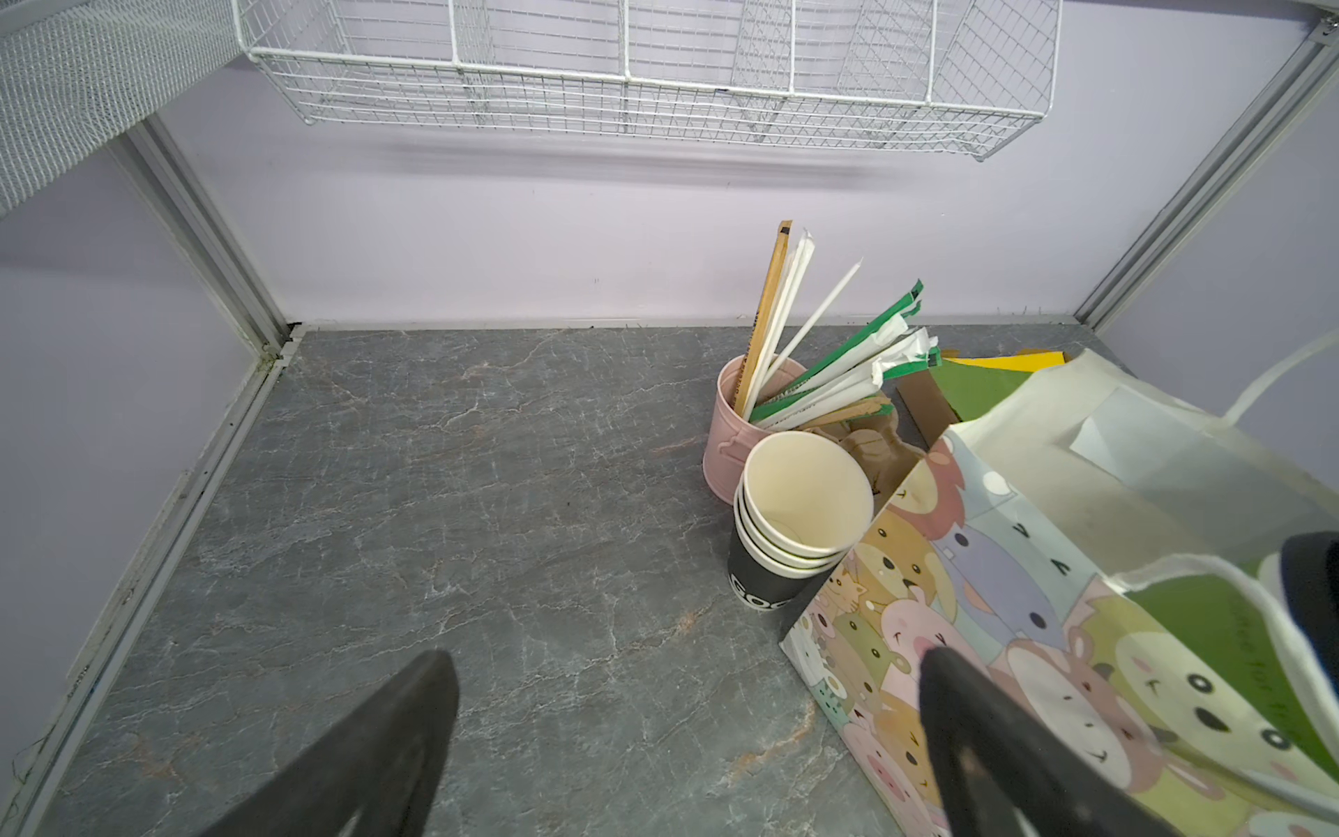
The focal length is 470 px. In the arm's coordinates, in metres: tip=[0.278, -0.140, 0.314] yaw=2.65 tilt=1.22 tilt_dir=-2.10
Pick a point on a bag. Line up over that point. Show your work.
Bag: pixel (1095, 480)
Going straight down, the gripper lands at: (625, 826)
Offset right in the picture ≈ 0.234 m
Offset up in the picture ≈ 0.116 m
Picture right, in the arm's axes = (cos(yaw), sin(yaw)) = (cos(2.65), sin(2.65)) = (-0.882, 0.472)
Picture up, in the arm's axes = (-sin(yaw), cos(yaw)) = (-0.472, -0.882)
Move = offset right × picture right + offset up × picture up = 0.234 × (-0.882, 0.472) + 0.116 × (-0.472, -0.882) = (-0.261, 0.008) m
New position = tip + move = (0.278, -0.140) + (-0.261, 0.008) = (0.017, -0.132) m
Length of the move = √((-0.261)² + 0.008²) = 0.261 m
Lined up before moving (within 0.02 m)? 0.261 ≥ 0.02, so no
